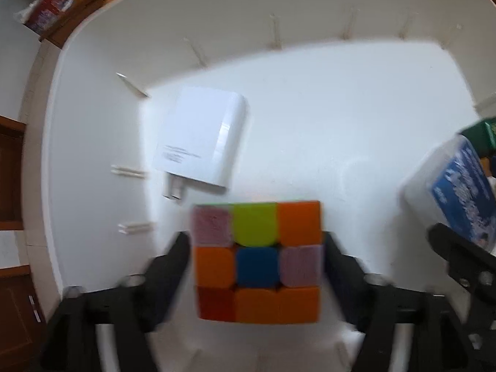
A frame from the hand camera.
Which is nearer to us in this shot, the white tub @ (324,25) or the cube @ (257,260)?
The cube.
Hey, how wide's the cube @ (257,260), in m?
0.017 metres.
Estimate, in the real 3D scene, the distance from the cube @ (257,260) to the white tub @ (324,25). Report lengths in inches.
6.1 inches.
